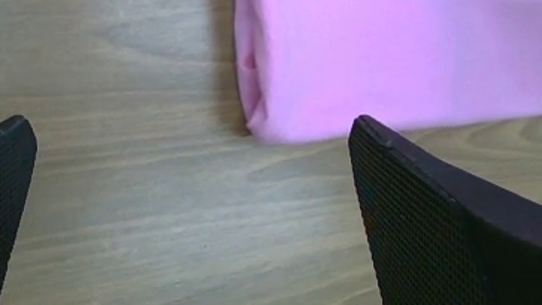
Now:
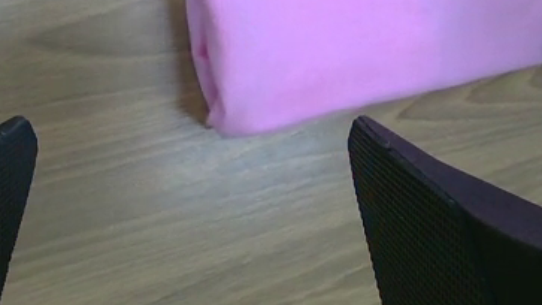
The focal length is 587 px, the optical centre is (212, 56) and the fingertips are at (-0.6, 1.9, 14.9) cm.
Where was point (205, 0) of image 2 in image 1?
[257, 12]
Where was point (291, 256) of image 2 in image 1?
[306, 270]
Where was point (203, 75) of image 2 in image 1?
[246, 84]
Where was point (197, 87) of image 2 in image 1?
[238, 96]
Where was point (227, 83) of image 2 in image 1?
[272, 88]
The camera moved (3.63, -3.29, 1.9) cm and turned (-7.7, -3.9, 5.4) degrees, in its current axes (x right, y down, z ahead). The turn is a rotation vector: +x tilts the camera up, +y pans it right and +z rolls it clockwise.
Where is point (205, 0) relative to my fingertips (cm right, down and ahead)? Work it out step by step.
In image 1: (257, 12)
Lens distortion: small
With the camera's turn undone = (257, 12) rotated by (7.7, 3.9, -5.4) degrees = (291, -75)
Shift in x = 291 - 205 = 86 px
Pixels from centre = 291 - 212 = 79 px
Depth = (focal length * move right - pixels from centre * move ahead) / shift = (587 * 3.63 - 79 * 1.9) / 86 = (2130.81 - 150.1) / 86 = 1980.71 / 86 = 23.0 cm
Right of the camera = (x - centre x) * depth / focal length = (205 - 212) * 23.0 / 587 = -0.3 cm
Down from the camera = (y - centre y) * depth / focal length = (0 - 56) * 23.0 / 587 = -2.2 cm
Offset = (right, down, depth) - fingertips = (-0.3, -2.2, 23.0) - (-0.6, 1.9, 14.9) = (0.3, -4.1, 8.1) cm
Would the fingertips close on that exact spot? no
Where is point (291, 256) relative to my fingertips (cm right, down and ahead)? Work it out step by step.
In image 1: (306, 270)
Lens distortion: small
With the camera's turn undone = (306, 270) rotated by (7.7, 3.9, -5.4) degrees = (359, 175)
Shift in y = 175 - 256 = -81 px
Pixels from centre = 175 - 56 = 119 px
Depth = (focal length * move down - pixels from centre * move ahead) / shift = (587 * (-3.29) - 119 * 1.9) / (-81) = (-1931.23 - 226.1) / (-81) = -2157.33 / (-81) = 26.6 cm
Right of the camera = (x - centre x) * depth / focal length = (291 - 212) * 26.6 / 587 = 3.6 cm
Down from the camera = (y - centre y) * depth / focal length = (256 - 56) * 26.6 / 587 = 9.1 cm
Offset = (right, down, depth) - fingertips = (3.6, 9.1, 26.6) - (-0.6, 1.9, 14.9) = (4.2, 7.2, 11.7) cm
Would the fingertips close on that exact spot? no
